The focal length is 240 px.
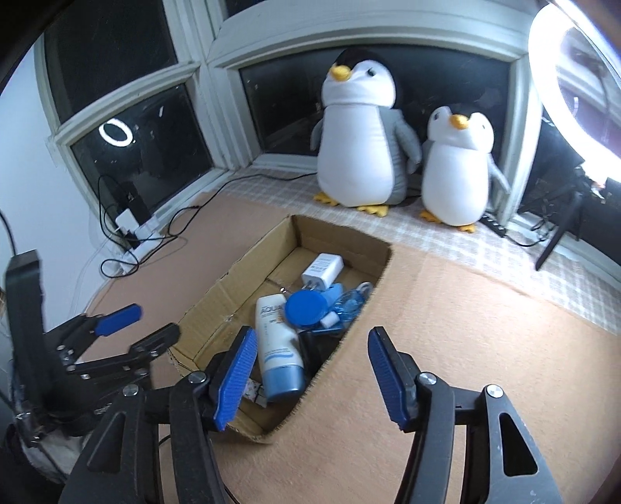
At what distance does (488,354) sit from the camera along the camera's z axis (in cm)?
21.8

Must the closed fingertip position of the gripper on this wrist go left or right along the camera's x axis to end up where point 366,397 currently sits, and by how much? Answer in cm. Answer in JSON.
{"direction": "right", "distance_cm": 5.7}

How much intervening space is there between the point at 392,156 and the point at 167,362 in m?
0.477

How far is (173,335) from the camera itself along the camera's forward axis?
6.64 inches

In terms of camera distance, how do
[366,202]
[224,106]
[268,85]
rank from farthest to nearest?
[224,106] > [268,85] > [366,202]

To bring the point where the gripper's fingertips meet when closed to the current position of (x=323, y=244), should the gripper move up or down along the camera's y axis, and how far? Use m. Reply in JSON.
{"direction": "up", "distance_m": 0.073}

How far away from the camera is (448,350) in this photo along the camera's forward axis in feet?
0.779

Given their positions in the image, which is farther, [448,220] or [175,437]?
[448,220]

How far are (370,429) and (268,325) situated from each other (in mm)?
163

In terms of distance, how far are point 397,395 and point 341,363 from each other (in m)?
0.197

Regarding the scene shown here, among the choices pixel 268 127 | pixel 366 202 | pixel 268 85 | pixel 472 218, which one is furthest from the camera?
pixel 268 127

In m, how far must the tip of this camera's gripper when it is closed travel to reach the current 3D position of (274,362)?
0.121

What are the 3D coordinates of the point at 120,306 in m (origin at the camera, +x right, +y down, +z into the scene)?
(-0.395, 0.076, 0.375)

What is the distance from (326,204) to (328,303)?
24.9cm

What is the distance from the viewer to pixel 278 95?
0.486 m

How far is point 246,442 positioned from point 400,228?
388mm

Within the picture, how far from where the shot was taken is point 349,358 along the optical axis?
10.14 inches

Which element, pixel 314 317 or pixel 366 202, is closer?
pixel 314 317

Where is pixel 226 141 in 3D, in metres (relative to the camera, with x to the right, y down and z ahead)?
(-0.249, -0.374, 0.596)

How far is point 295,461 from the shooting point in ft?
0.617

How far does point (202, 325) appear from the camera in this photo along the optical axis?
278 millimetres

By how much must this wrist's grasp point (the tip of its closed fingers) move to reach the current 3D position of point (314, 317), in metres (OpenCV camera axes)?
(0.003, 0.016, 0.132)

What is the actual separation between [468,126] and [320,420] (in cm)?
41.9

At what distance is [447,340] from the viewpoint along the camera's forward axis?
9.65 inches

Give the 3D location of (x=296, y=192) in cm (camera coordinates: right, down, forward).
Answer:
(-3.4, -17.3, 51.5)

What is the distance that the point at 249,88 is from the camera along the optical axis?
506mm
